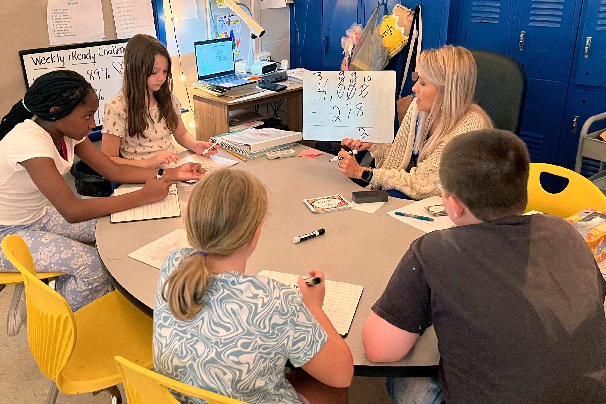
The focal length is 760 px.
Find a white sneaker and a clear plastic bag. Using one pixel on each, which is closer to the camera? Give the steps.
White sneaker: at (16, 310), depth ≈ 246.3 cm
Clear plastic bag: at (370, 47), depth ≈ 361.7 cm
Depths: 246.3 < 361.7
Closer: white sneaker
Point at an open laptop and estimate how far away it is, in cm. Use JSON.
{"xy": [217, 63], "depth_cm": 364.3}
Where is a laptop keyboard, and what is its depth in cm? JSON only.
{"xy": [227, 78], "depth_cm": 366.6}
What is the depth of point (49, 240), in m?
2.488
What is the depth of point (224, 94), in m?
3.504
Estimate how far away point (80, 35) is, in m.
3.230
